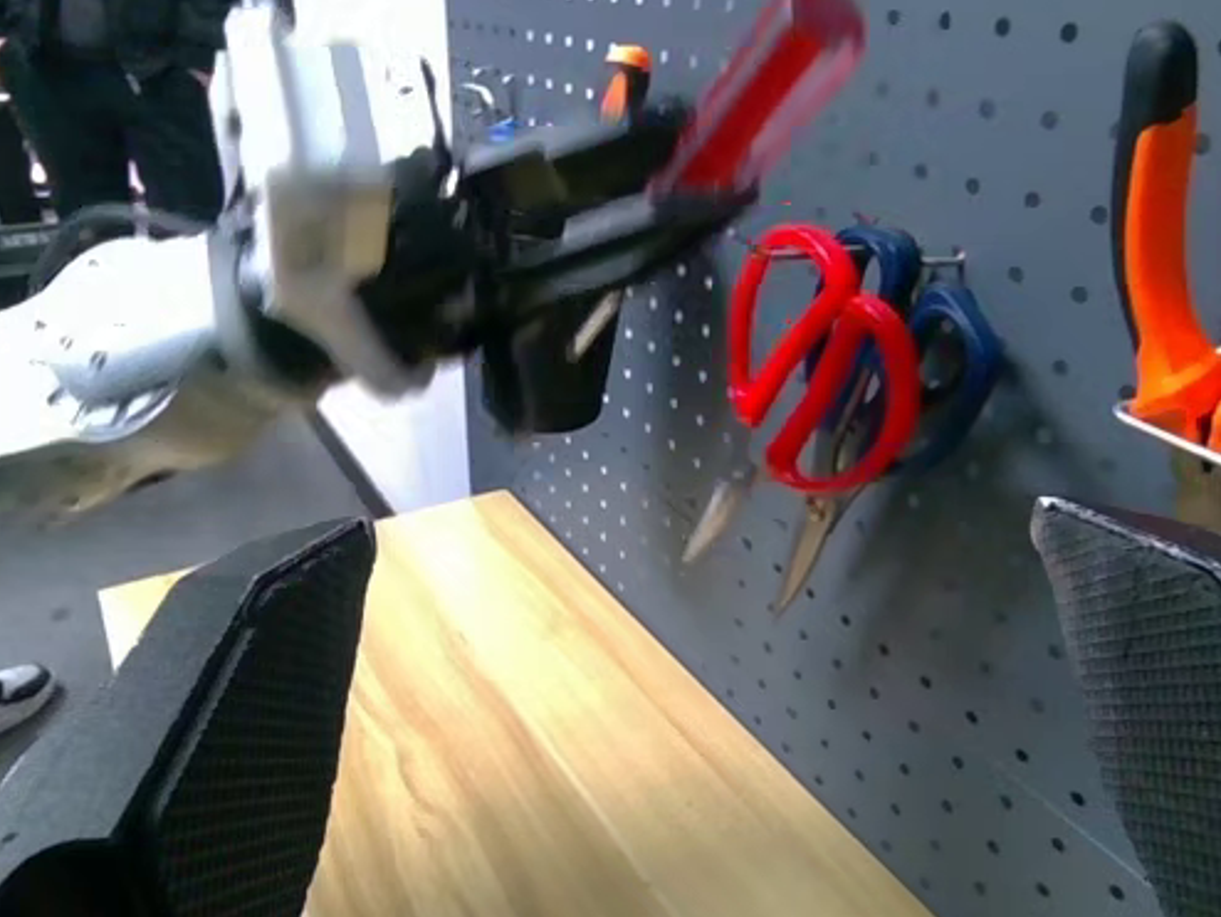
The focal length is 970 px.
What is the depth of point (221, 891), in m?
0.067
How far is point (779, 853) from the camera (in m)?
0.447
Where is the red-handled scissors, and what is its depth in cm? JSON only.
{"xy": [844, 320], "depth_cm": 31.6}
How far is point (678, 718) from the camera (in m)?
0.524
